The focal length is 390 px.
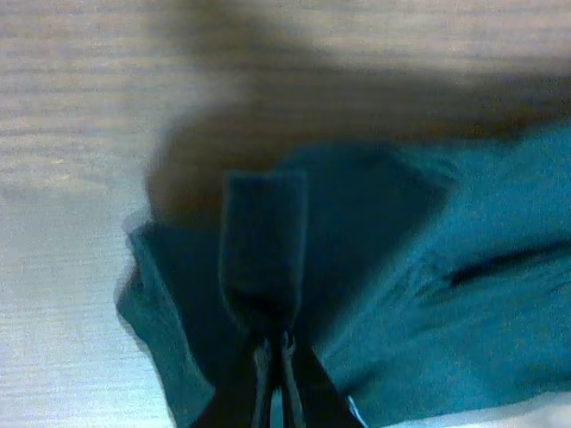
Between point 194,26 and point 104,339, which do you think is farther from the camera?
point 104,339

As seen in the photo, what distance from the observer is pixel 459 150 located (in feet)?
0.732

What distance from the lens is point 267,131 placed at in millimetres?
224

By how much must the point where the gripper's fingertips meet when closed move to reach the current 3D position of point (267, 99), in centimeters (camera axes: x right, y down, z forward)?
(-0.7, -9.9, 12.4)

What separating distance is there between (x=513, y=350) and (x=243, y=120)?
0.808ft

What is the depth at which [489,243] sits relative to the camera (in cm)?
24.6

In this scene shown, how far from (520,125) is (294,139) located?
0.457 feet

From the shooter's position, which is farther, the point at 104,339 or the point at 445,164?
the point at 104,339

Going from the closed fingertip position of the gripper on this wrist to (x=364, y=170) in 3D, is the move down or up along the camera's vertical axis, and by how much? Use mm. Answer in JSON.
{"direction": "up", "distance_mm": 59}

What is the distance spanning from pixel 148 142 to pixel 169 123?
0.017 metres

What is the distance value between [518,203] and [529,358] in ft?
0.409

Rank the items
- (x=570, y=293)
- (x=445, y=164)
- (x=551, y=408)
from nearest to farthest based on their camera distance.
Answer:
(x=445, y=164)
(x=570, y=293)
(x=551, y=408)

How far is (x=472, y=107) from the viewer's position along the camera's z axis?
0.760 ft

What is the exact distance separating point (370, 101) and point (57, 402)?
0.287 m

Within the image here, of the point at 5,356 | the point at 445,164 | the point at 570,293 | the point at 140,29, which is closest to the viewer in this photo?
the point at 140,29

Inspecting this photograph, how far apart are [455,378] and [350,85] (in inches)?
8.52

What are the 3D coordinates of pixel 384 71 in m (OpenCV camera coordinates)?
(0.056, -0.081, 0.221)

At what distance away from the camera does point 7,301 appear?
236 mm

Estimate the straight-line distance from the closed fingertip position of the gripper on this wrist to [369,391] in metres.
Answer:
0.207

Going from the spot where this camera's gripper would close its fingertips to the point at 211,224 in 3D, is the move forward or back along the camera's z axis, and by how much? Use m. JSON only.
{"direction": "forward", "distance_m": 0.141}

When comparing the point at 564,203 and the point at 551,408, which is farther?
the point at 551,408

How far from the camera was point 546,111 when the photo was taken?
237 mm

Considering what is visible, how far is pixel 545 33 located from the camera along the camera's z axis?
22.4 cm

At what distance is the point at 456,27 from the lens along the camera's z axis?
0.218 m

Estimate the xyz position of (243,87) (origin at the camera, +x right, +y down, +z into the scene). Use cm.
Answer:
(-2.4, -7.1, 21.6)

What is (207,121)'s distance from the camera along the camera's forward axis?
219mm

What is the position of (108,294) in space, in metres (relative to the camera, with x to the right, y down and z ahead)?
(-0.113, 0.051, 0.242)
